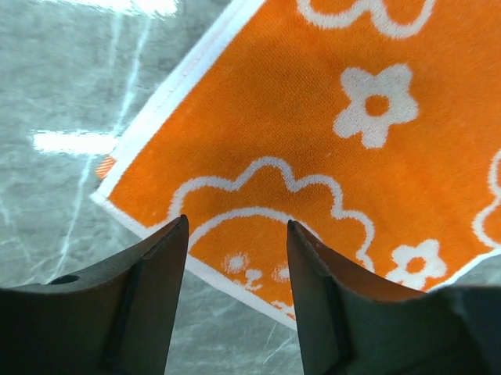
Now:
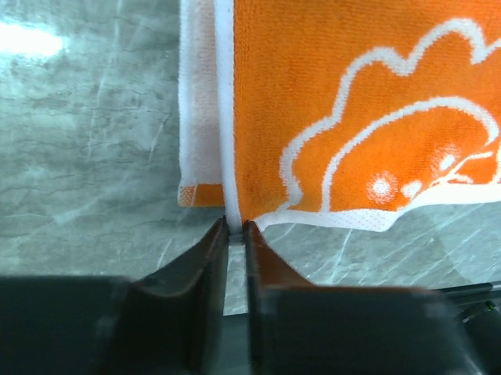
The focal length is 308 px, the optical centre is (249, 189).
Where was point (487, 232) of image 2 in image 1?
out of view
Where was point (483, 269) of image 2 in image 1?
out of view
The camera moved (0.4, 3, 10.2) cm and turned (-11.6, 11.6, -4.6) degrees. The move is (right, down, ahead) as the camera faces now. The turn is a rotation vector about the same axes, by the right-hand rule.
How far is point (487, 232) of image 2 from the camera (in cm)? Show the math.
Match in image 1: out of view, so can't triangulate
Depth ≈ 27.4 cm
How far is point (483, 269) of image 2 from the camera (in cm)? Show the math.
Match in image 1: out of view, so can't triangulate
Depth ≈ 32.8 cm
